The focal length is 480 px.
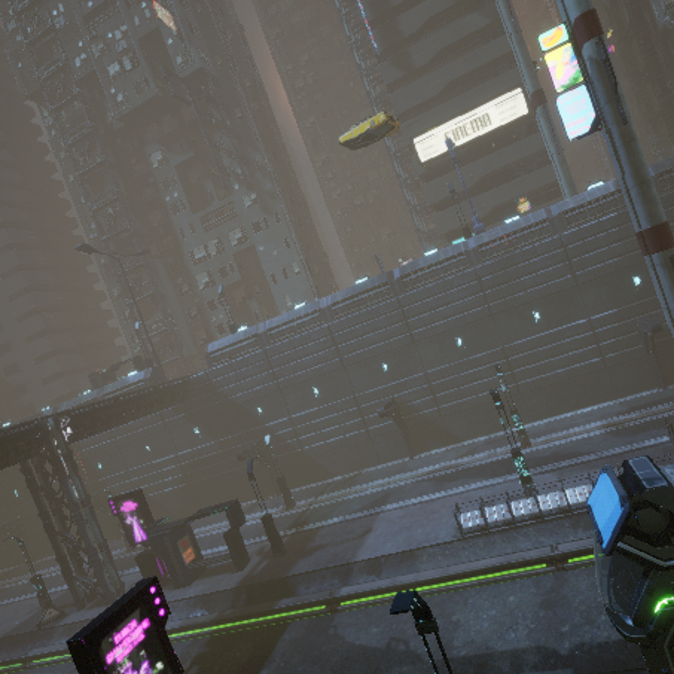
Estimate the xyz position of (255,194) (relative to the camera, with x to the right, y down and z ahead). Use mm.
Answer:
(-8861, -15827, 54334)

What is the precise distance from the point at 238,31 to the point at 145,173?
69.5 ft

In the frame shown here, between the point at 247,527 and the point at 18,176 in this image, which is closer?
the point at 247,527

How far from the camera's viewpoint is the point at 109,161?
5766 cm

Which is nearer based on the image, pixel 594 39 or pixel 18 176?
pixel 594 39

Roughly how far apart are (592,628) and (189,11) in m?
64.0

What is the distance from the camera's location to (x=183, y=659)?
2236cm

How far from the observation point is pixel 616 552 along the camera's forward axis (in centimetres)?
1012

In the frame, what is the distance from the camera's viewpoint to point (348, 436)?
38.0 m

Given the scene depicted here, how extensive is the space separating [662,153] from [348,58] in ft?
161

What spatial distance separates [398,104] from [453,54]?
6.79 m

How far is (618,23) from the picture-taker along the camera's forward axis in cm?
4293

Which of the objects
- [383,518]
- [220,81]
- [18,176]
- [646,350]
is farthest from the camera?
[18,176]

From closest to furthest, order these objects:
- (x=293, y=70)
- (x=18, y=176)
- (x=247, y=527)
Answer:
1. (x=247, y=527)
2. (x=18, y=176)
3. (x=293, y=70)

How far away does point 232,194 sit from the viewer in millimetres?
60276

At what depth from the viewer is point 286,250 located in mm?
53659

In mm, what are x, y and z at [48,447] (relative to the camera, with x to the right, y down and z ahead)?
(-17276, 6695, 30212)

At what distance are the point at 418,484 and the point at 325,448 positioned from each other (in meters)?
10.9

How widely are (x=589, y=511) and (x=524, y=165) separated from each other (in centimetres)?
3891

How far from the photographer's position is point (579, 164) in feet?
246

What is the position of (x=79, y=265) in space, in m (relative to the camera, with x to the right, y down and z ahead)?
(-38.97, -10.82, 76.80)

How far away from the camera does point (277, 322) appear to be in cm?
3985
